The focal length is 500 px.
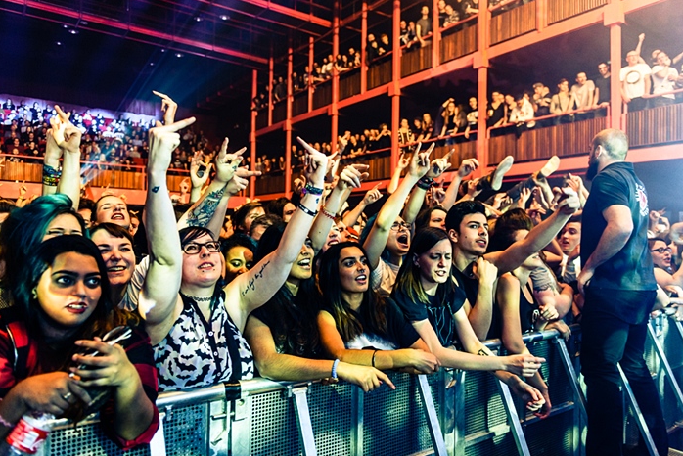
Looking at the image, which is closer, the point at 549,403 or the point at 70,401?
the point at 70,401

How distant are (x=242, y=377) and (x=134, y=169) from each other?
19.3 metres

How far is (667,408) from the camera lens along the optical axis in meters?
4.19

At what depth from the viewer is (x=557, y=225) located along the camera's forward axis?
117 inches

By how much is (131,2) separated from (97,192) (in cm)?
676

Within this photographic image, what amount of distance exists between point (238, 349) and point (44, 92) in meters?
24.0

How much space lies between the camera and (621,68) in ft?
33.2

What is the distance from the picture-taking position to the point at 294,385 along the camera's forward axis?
211cm

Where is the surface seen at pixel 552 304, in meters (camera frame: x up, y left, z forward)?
(-0.53, -1.47, 3.50)

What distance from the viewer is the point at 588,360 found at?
9.92 feet

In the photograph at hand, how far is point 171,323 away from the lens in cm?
208

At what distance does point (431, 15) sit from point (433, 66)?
3797 millimetres

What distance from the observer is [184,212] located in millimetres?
3787

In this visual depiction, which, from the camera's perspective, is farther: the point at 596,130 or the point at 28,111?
the point at 28,111

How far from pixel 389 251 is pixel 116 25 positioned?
16934mm

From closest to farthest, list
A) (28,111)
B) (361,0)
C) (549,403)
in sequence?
(549,403), (361,0), (28,111)

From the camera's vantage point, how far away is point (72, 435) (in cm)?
160

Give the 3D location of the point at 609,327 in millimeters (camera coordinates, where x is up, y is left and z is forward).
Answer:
(-590, -1590, 2989)

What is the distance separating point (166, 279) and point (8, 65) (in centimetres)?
2412

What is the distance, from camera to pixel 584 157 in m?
10.3

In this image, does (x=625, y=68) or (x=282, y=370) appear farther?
(x=625, y=68)

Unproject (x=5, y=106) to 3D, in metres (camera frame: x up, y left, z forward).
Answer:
(4.94, 13.62, 20.38)

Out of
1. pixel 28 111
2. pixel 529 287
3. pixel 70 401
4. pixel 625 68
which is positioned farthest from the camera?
pixel 28 111
